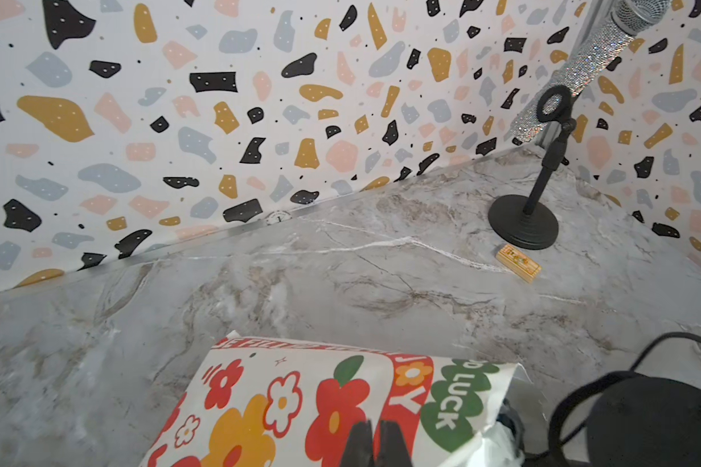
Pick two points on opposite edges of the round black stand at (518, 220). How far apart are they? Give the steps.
True span ≈ 11.2 cm
Endpoints: (490, 208), (557, 236)
Span in pixels = √((557 − 490)² + (236 − 208)²) = 73 px
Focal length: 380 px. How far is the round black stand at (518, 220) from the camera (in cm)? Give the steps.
Distance from the camera = focal length × true span ÷ span in pixels = 380 × 11.2 ÷ 73 = 58.3 cm
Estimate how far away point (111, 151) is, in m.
0.44
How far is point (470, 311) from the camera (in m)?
0.51
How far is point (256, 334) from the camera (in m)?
0.46
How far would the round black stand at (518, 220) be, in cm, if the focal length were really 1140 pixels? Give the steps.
Distance from the camera = focal length × true span ÷ span in pixels = 1140 × 11.2 ÷ 73 = 174.9 cm
